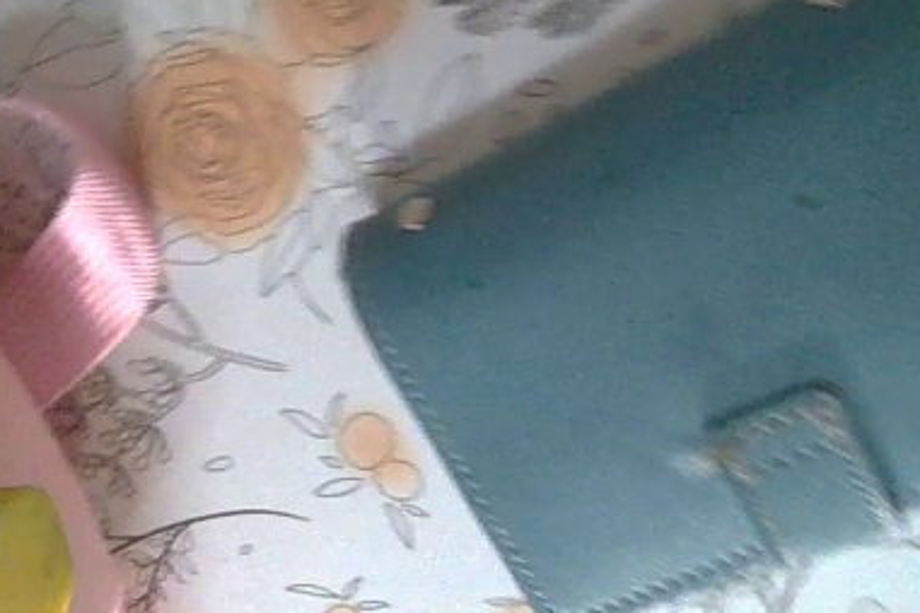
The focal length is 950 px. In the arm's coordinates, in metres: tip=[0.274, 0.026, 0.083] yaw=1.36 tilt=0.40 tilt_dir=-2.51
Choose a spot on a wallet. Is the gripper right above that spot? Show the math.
Wallet: at (785, 295)
Spot straight below the gripper: (633, 341)
Error right in the image ≈ 0.022 m
Error up in the image ≈ 0.009 m
Image right, in the arm's axes = (cos(yaw), sin(yaw)) = (cos(1.36), sin(1.36)) = (0.209, 0.978)
Image up, in the arm's axes = (-sin(yaw), cos(yaw)) = (-0.978, 0.209)
Move = error right × image right + error up × image up = 0.022 × (0.209, 0.978) + 0.009 × (-0.978, 0.209) = (-0.004, 0.023) m
Goal = tip + move = (0.274, 0.026) + (-0.004, 0.023) = (0.270, 0.049) m
Distance to move = √((-0.004)² + 0.023²) = 0.023 m
Lined up (within 0.02 m)? 0.023 ≥ 0.02, so no
